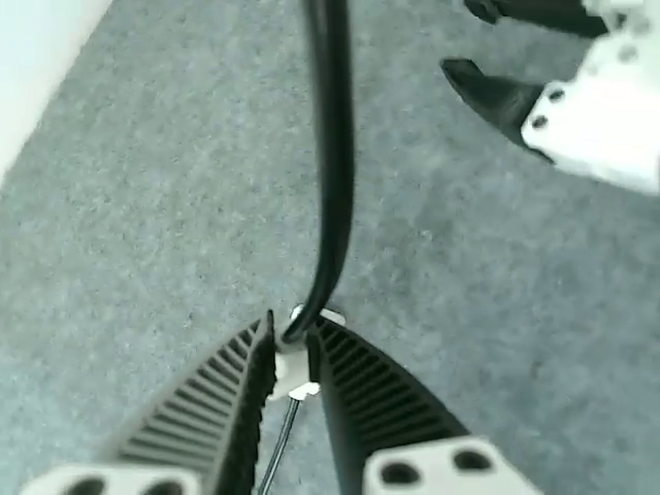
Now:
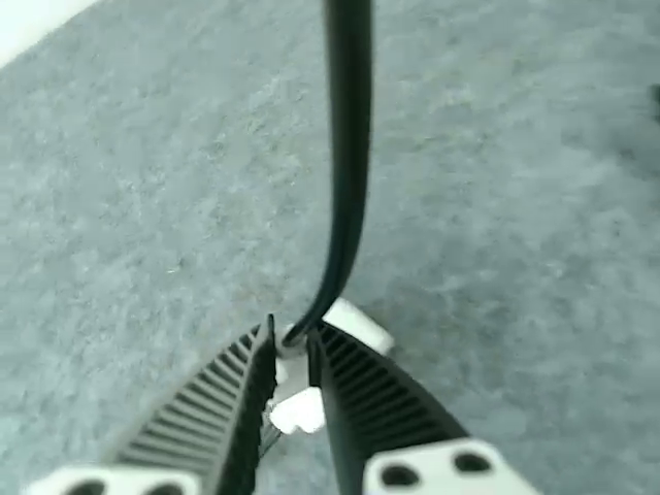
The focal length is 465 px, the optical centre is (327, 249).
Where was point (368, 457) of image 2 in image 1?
on the gripper
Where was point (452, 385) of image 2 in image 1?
[399, 316]
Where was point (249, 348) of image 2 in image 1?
on the gripper
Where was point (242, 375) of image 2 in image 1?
on the gripper
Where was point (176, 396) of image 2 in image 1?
on the gripper
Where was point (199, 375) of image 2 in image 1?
on the gripper
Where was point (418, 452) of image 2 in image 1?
on the gripper
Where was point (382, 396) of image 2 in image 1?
on the gripper
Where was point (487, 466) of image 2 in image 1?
on the gripper
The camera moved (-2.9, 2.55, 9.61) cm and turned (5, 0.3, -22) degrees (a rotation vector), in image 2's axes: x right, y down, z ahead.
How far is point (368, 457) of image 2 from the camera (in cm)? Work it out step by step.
Same point in image 1: it moves with the camera, so can't triangulate
Depth by eye ~ 8.0 cm
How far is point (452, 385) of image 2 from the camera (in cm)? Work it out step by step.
Same point in image 1: (399, 316)
Lens distortion: small
Corrected for the turn = (399, 316) rotated by (-5, -0.3, 22) degrees = (359, 379)
Parallax in x = 359 - 452 = -93 px
Pixels from centre = 359 - 327 = 32 px
Depth = (focal length * move right - pixels from centre * move ahead) / parallax = (465 * (-2.9) - 32 * 9.61) / (-93) = (-1348.5 - 307.52) / (-93) = -1656.02 / (-93) = 17.8 cm
